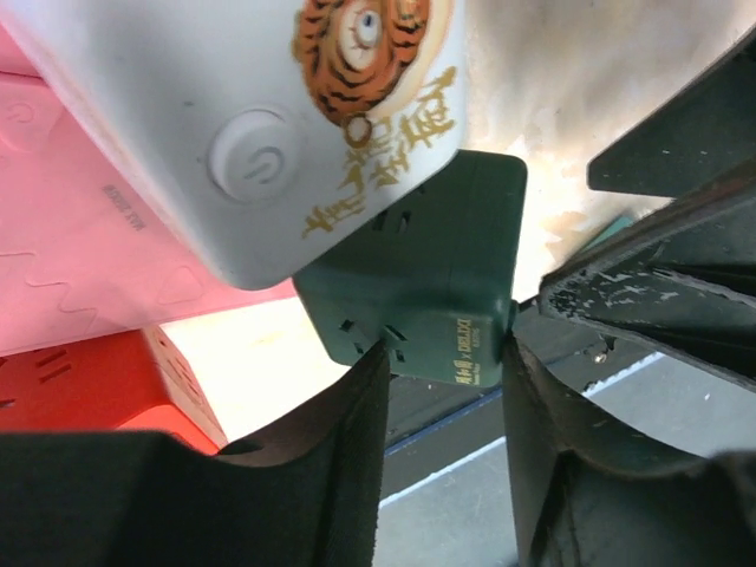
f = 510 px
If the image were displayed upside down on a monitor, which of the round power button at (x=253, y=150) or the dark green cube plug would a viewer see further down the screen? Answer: The round power button.
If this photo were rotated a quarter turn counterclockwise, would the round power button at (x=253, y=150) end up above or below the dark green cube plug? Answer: Below.
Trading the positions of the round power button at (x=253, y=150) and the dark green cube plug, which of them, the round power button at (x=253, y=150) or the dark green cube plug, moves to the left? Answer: The dark green cube plug.
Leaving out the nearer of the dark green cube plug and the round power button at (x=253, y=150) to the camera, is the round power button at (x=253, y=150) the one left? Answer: No.
